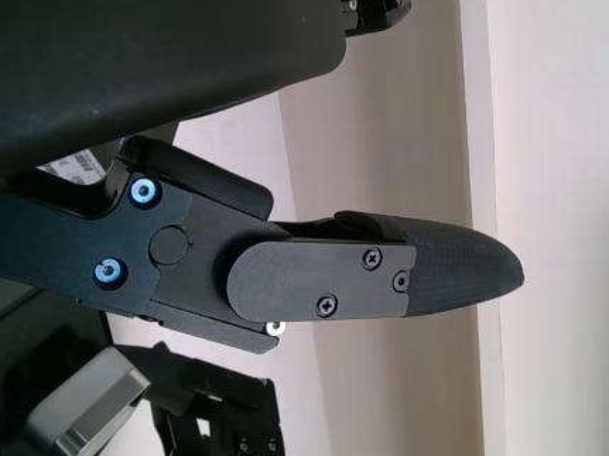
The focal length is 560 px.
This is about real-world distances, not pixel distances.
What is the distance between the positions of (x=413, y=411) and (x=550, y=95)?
1.492ft

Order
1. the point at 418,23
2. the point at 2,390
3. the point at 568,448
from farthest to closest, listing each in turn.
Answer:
the point at 568,448 → the point at 418,23 → the point at 2,390

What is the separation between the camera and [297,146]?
2.099 feet

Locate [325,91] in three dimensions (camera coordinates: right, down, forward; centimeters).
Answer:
(2.4, -15.4, 61.3)

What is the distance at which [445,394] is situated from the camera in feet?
2.536

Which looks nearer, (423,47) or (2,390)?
(2,390)

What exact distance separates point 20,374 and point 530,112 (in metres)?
0.579

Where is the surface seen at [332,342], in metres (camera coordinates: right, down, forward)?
(0.037, 0.150, 0.750)

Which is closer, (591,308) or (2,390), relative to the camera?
(2,390)

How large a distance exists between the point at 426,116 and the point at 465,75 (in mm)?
61

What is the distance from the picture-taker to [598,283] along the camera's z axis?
27.65 inches

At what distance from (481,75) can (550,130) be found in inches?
4.25

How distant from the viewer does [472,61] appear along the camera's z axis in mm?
593

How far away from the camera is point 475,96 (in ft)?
1.995

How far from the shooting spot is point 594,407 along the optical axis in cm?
77.8

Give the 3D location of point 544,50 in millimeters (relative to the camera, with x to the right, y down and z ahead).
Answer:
(263, -195, 593)

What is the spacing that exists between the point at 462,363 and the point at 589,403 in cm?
18.9

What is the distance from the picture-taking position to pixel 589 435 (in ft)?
2.617

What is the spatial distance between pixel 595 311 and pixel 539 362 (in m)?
0.100

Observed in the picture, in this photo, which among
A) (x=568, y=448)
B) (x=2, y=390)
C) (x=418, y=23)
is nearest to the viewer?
(x=2, y=390)

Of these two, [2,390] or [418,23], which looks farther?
[418,23]

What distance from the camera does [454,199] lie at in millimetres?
664

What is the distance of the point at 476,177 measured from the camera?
644 millimetres
